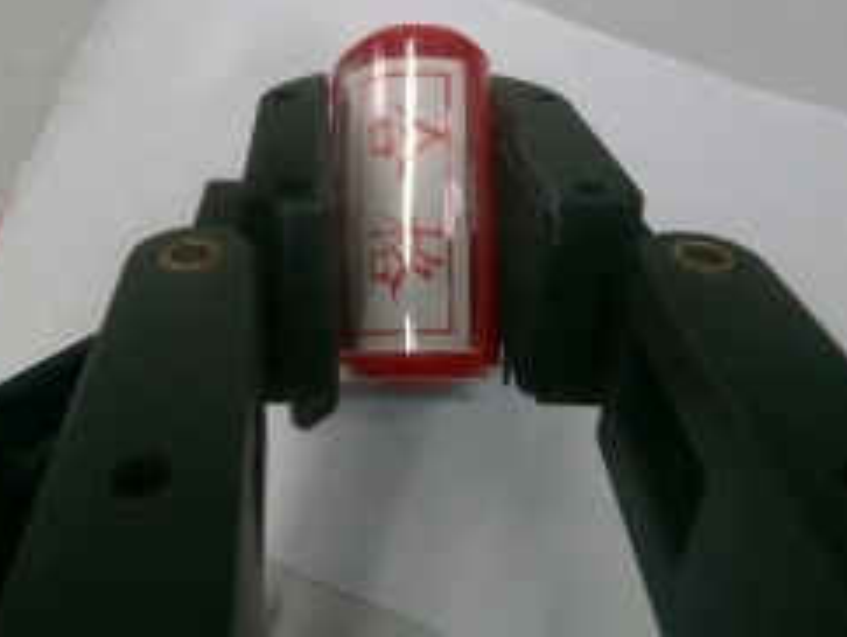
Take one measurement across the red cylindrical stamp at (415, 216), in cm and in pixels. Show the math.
True span ≈ 4.9 cm
Endpoints: (409, 25), (421, 382)
Span in the image = √((421 − 409)² + (382 − 25)²) = 357 px
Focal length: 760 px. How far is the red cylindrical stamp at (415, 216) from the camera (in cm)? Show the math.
Depth = focal length × true span ÷ span in the image = 760 × 4.9 ÷ 357 = 10.4 cm
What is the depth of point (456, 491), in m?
0.122
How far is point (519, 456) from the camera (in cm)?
12.4
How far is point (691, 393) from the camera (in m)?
0.066
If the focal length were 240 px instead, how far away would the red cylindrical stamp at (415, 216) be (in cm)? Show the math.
Depth = focal length × true span ÷ span in the image = 240 × 4.9 ÷ 357 = 3.3 cm
